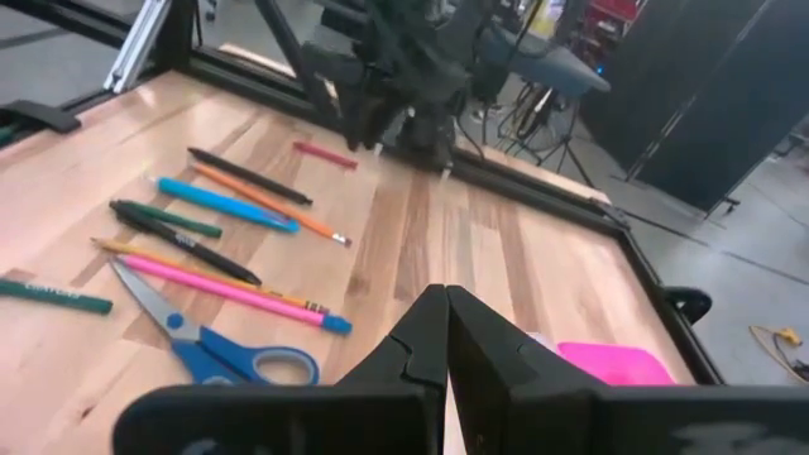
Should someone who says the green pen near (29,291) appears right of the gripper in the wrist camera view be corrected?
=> yes
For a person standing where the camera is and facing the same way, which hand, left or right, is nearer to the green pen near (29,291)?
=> left
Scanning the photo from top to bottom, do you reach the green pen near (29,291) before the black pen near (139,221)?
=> no
